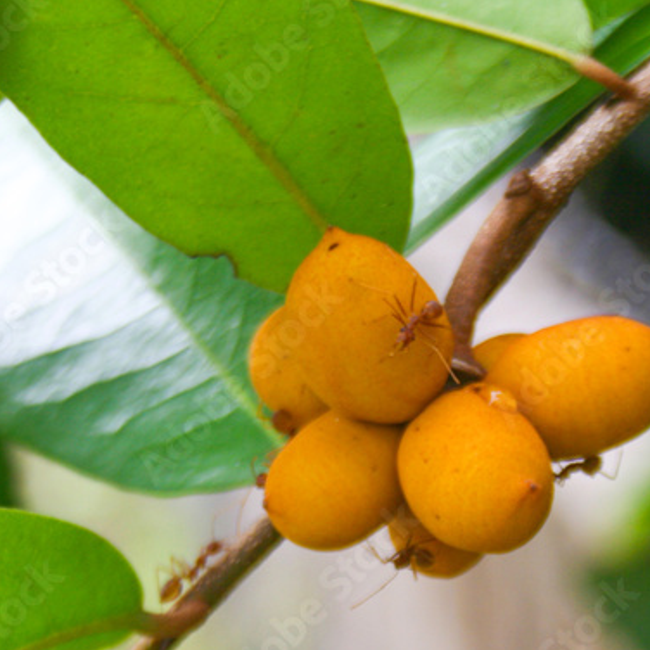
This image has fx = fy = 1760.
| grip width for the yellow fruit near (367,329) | 19 mm |
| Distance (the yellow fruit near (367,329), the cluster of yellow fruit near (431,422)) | 12 mm |
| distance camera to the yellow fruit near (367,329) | 162 mm |
